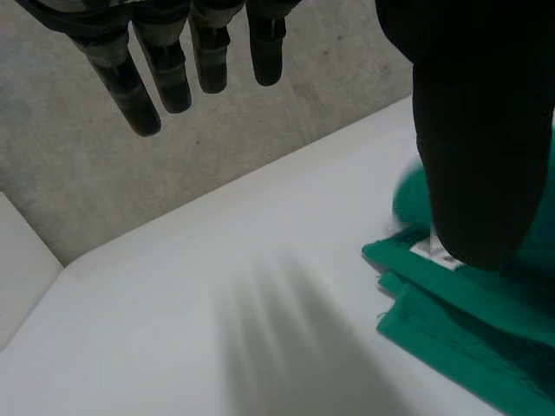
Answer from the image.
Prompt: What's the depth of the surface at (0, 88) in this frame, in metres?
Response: 0.573 m

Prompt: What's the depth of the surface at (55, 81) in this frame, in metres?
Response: 0.588 m

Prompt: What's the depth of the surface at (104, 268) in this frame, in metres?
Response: 0.574 m

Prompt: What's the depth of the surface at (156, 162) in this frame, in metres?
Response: 0.671 m

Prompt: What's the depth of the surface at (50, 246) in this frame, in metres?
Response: 0.672 m

